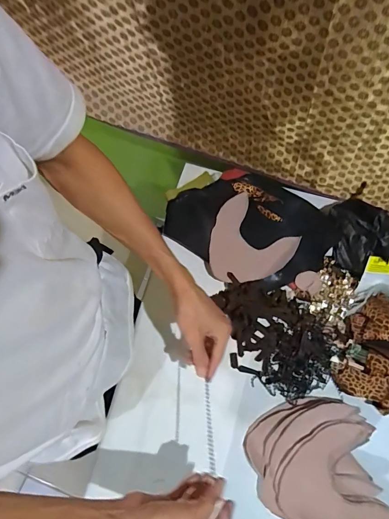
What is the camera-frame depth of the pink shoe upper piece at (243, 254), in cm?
68.5
